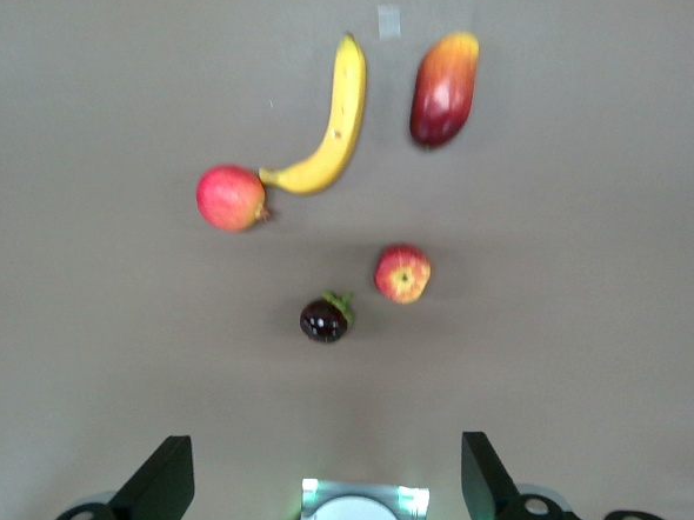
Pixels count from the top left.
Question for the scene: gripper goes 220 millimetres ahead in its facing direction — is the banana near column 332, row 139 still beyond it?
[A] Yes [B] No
A
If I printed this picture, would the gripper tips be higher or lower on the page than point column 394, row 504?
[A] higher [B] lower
A
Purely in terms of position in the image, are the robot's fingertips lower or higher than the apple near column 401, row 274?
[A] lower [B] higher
A
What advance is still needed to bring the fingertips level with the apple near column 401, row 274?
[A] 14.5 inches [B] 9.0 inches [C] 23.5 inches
A
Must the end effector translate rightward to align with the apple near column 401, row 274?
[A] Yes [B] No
A
